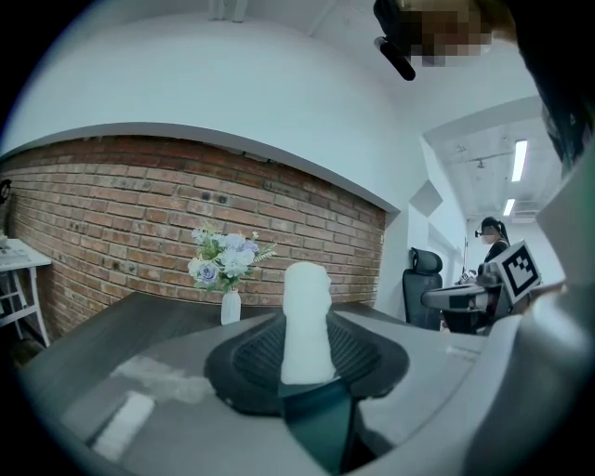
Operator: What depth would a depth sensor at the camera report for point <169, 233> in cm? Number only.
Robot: 43
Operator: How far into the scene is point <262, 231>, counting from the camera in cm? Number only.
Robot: 60
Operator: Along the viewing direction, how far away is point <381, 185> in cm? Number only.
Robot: 75
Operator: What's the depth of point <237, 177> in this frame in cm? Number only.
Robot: 55
